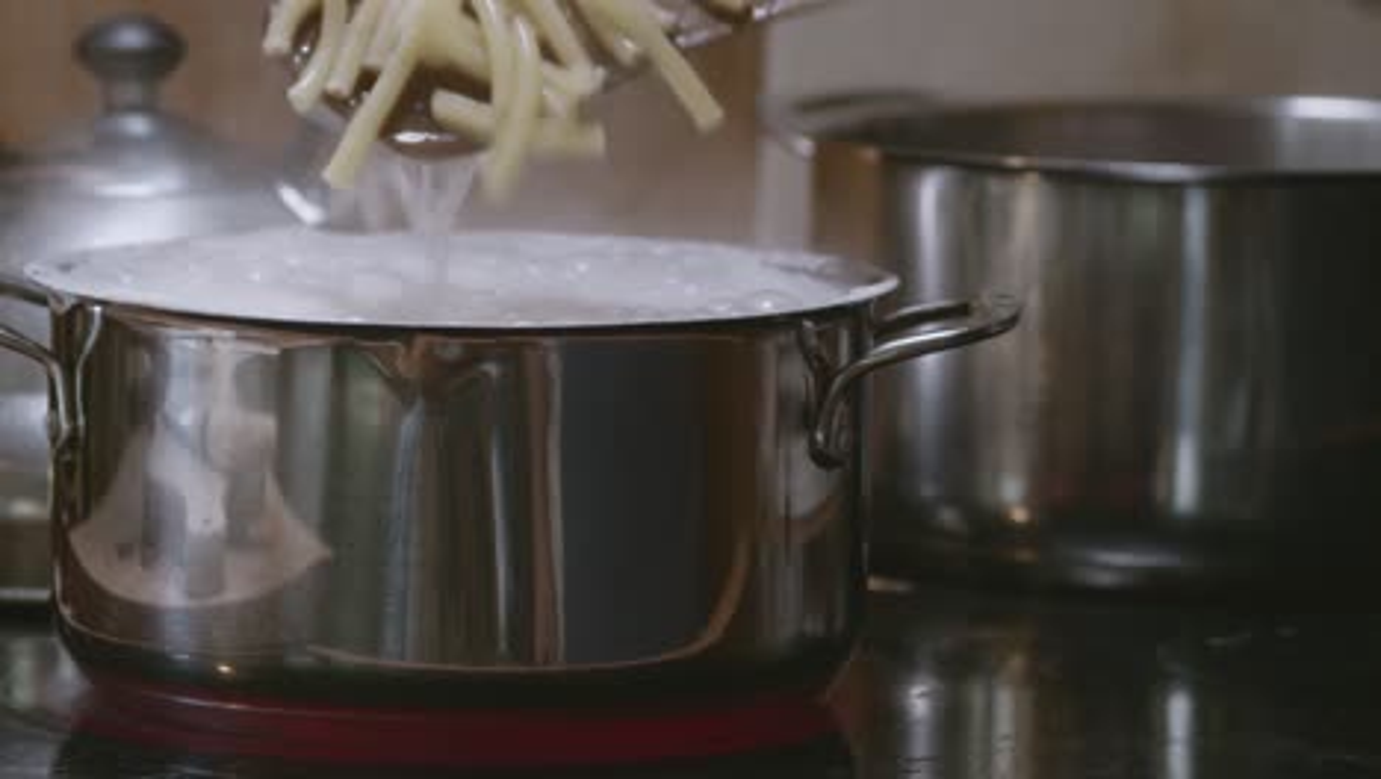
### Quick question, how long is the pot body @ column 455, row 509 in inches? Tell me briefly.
About 8.7 inches, I think.

